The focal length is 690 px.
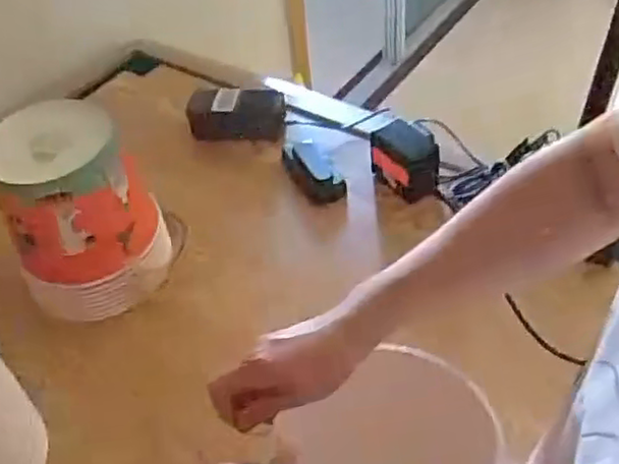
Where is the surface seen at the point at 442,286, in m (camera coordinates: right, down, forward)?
(0.096, 0.039, 0.500)

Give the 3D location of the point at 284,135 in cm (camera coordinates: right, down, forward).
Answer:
(-3.3, -12.8, 91.9)

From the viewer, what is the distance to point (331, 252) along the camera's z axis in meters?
0.83

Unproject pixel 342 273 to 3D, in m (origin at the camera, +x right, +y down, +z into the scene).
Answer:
(0.039, 0.048, 0.810)

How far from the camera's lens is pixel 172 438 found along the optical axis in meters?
0.66

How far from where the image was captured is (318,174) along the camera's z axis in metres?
0.88

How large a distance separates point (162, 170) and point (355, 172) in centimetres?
24.5

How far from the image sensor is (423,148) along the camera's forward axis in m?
0.83

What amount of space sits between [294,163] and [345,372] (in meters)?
0.43

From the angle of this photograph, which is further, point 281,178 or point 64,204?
point 281,178

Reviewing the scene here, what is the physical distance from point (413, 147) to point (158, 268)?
0.34 metres

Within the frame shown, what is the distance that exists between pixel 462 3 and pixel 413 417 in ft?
8.02

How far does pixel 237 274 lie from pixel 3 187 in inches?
10.83

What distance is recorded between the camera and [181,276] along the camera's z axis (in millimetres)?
789

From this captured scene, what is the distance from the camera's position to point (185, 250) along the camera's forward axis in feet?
2.64

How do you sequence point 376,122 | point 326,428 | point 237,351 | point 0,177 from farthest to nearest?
point 376,122, point 237,351, point 0,177, point 326,428

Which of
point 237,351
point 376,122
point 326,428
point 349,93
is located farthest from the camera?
point 349,93

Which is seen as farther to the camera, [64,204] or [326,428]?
[64,204]

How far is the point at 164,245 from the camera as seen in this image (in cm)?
79.6

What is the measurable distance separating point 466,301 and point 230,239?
383mm

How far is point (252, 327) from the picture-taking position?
0.76 metres

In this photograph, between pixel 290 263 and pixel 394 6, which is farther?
pixel 394 6

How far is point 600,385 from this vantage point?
0.36 meters
